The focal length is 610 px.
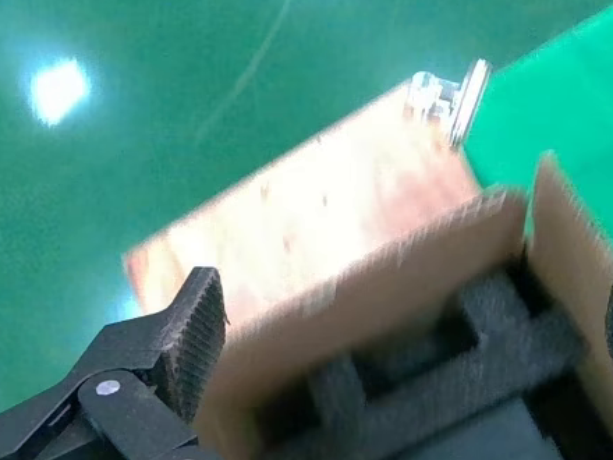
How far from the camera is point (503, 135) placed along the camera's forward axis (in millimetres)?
475

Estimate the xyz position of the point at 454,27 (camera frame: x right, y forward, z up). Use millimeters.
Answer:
(125, 504, 170)

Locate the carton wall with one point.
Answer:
[378,278]

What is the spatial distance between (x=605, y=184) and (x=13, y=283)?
0.49 metres

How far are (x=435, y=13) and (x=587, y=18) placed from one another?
126mm

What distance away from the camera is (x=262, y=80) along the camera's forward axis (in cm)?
53.2

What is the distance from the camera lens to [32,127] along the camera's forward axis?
0.57 metres

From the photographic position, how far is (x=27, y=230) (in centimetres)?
55.2

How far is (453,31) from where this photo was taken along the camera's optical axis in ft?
1.65

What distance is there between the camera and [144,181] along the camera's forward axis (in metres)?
0.54

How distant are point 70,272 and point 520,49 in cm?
41.9

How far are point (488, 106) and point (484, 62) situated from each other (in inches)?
1.38

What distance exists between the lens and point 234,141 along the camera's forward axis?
1.725 ft

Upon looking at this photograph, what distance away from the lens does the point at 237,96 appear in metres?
0.53

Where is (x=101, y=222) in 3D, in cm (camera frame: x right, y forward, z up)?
(-17.1, 53.8, 0.6)
